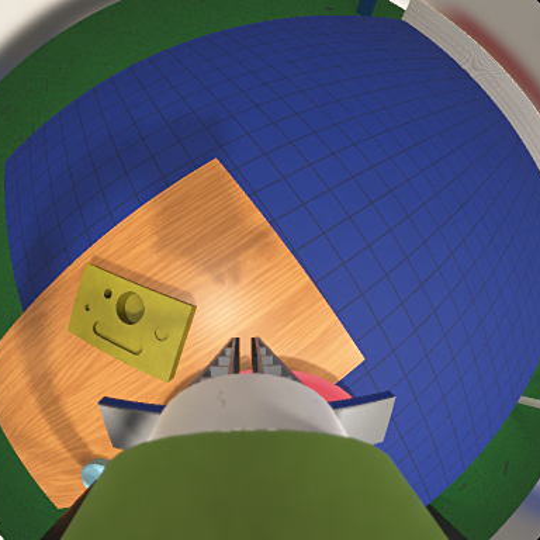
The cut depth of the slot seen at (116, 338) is 0.6 cm.
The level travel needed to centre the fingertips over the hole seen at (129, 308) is 12.2 cm.
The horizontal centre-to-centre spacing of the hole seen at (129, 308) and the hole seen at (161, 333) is 4.4 cm.
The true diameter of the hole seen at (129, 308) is 3.5 cm.
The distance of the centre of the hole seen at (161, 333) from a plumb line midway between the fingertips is 8.3 cm.
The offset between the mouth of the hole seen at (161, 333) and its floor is 0.4 cm.
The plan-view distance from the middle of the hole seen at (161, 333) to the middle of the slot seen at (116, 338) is 5.4 cm.
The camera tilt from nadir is 10 deg.
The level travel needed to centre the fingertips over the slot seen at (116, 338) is 13.7 cm.
